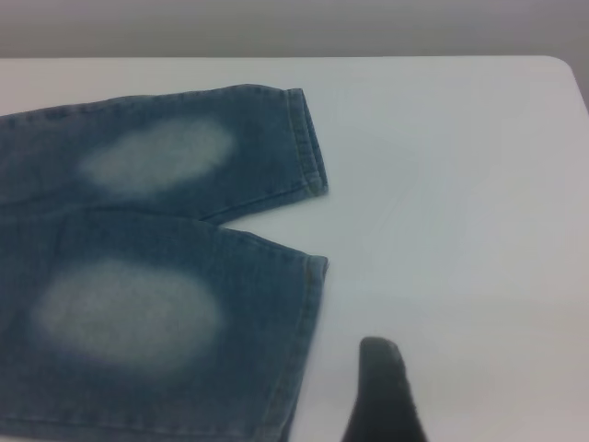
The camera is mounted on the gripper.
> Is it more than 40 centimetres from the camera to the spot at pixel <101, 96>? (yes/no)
yes
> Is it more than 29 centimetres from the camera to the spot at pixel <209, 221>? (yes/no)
yes
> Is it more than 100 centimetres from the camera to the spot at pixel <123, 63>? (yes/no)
no
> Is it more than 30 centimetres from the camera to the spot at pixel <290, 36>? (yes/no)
yes
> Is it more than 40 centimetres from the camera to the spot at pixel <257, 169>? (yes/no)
yes
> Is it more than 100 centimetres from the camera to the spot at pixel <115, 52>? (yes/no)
no
